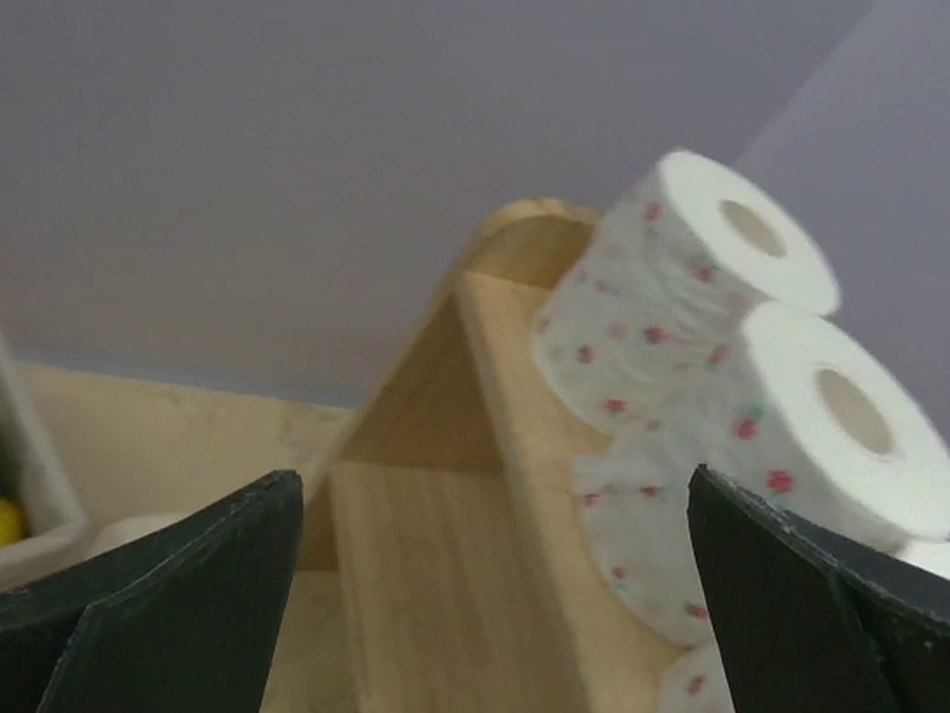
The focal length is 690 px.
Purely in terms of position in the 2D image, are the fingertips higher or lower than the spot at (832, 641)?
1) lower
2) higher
2) higher
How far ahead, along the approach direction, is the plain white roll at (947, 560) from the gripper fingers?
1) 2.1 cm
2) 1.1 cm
1) 2.1 cm
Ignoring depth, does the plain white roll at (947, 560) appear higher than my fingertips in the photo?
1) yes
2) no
2) no
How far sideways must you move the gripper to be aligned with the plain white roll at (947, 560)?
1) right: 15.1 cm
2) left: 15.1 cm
1) right: 15.1 cm
